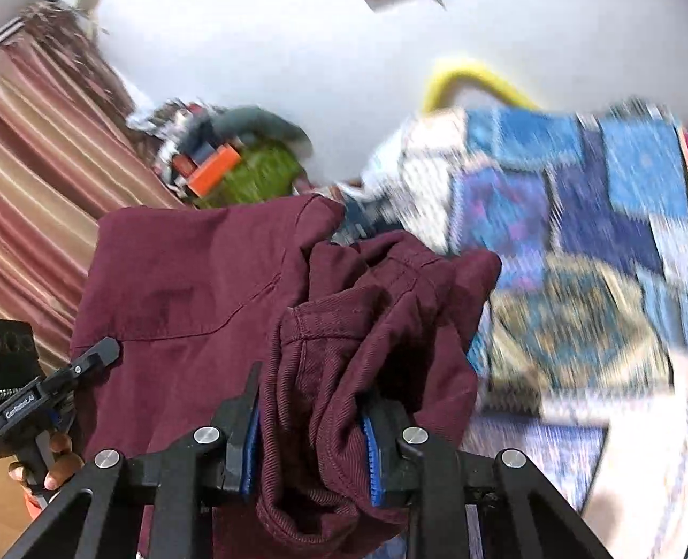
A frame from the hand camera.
The picture puts the spot at (523, 323) at a depth of 31.9 centimetres.
The depth of the spot at (401, 545) is 24.4 centimetres.
The camera is separated from the spot at (505, 45) by 90.8 centimetres.
The spot at (230, 429) has a depth from the camera of 7.1 centimetres.
Comparing how far the spot at (152, 140) and the spot at (199, 156) are from the camera, the farther is the spot at (152, 140).
